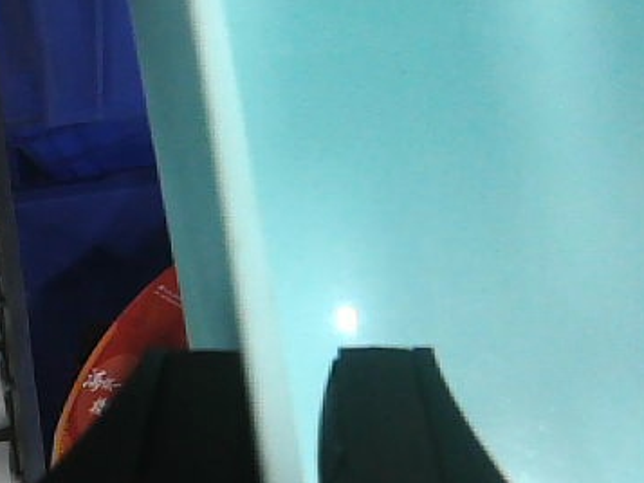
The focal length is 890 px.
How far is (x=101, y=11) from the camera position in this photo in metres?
0.381

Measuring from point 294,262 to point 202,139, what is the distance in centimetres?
9.9

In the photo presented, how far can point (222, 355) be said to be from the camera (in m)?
0.105

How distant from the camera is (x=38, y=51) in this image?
16.15 inches

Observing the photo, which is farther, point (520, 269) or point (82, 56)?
point (82, 56)

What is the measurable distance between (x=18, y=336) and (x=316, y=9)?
8.30 inches

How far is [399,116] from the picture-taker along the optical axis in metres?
0.223

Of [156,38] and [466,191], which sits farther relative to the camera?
[466,191]

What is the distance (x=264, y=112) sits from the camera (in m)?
0.220

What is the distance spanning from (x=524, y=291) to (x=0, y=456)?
8.66 inches

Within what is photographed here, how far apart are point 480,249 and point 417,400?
0.422ft

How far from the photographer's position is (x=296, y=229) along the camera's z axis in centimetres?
21.8

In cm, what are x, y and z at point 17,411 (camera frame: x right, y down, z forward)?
(-11.9, 6.6, 35.0)

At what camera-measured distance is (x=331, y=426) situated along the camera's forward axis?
0.097 meters

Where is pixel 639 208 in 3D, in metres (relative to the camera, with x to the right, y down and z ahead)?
(0.080, -0.009, 0.232)

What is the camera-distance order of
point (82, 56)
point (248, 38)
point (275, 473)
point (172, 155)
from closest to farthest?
point (275, 473), point (172, 155), point (248, 38), point (82, 56)

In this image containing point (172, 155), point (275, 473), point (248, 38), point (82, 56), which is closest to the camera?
point (275, 473)

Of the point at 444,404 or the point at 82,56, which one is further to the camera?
the point at 82,56

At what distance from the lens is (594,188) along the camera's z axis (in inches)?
9.04

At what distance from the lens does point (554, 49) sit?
234mm

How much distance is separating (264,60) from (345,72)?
0.068 feet

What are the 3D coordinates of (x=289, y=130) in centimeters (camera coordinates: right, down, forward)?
(-0.8, -2.8, 22.0)
